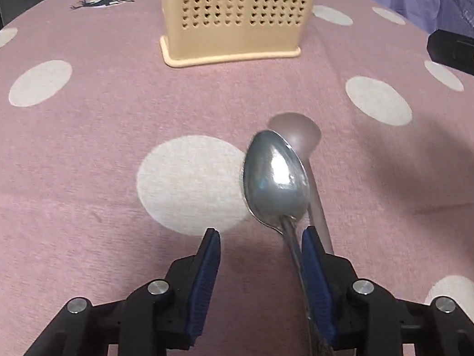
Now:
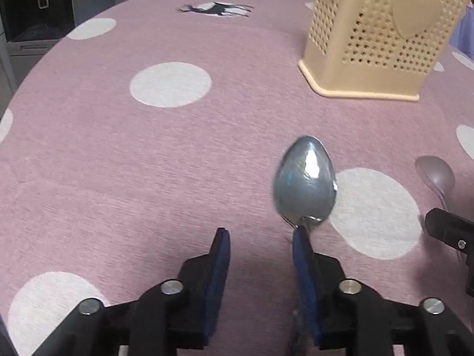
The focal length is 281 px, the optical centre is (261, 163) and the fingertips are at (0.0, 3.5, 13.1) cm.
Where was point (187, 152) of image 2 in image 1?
[35, 144]
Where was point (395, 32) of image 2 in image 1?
out of view
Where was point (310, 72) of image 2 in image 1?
[166, 46]
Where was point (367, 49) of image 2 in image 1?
[209, 10]
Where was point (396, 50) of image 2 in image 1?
[247, 4]
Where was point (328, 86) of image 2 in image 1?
[178, 56]
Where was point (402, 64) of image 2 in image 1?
[261, 18]
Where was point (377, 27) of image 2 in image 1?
out of view
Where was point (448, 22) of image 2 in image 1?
out of view
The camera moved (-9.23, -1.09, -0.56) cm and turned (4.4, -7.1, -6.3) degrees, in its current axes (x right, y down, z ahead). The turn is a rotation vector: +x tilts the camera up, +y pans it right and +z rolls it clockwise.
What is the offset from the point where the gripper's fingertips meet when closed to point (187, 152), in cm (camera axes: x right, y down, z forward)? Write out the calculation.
In image 1: (35, 144)
Lens distortion: too large to triangulate
Estimated depth: about 17.6 cm
Right of the camera: about -4.8 cm
Down from the camera: about -0.7 cm
Offset = (right, down, depth) - fingertips = (-4.8, -0.7, 17.6) - (0.0, 3.5, 13.1) = (-4.8, -4.2, 4.5) cm
Between the fingers? no
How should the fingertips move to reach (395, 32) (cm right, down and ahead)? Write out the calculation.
In image 1: out of view, so can't triangulate
Estimated depth: about 19.7 cm
Right of the camera: about 11.3 cm
Down from the camera: about -11.0 cm
Offset = (right, down, depth) - fingertips = (11.3, -11.0, 19.7) - (0.0, 3.5, 13.1) = (11.3, -14.5, 6.6) cm
Between the fingers? no
